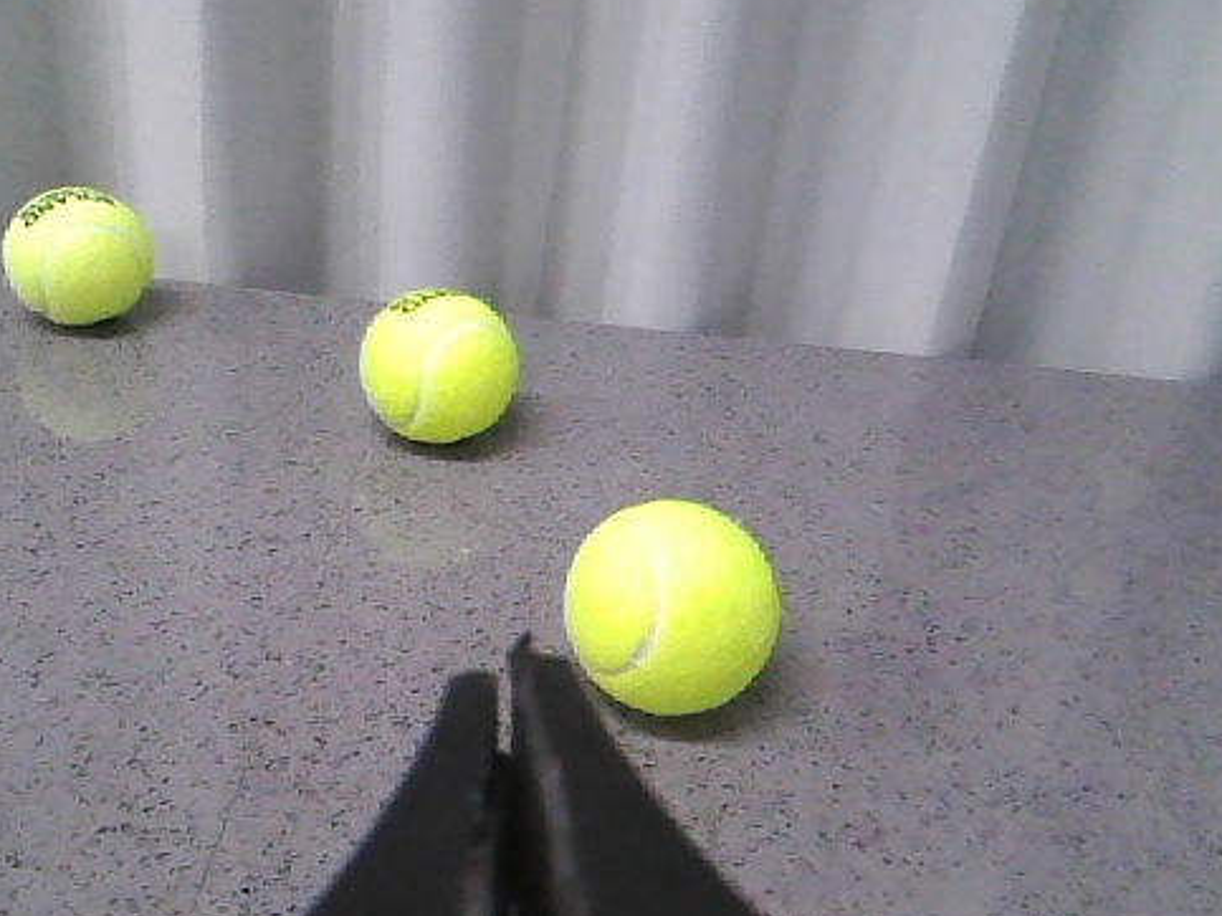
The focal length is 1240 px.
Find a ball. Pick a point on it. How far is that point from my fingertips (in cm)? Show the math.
Where the fingertips would meet: pixel (522, 758), depth ≈ 11.7 cm
Ball: pixel (669, 585), depth ≈ 37.0 cm
Ahead = object depth − fingertip depth = 37.0 − 11.7 = 25.3 cm
Right of the fingertips ≈ 5.0 cm
Down from the fingertips ≈ 1.8 cm
Straight-line distance = √(ahead² + right² + down²) = √(25.3² + 5.0² + 1.8²) = 25.9 cm
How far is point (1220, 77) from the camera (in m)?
0.613
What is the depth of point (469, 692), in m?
0.108
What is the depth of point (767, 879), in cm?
34.4
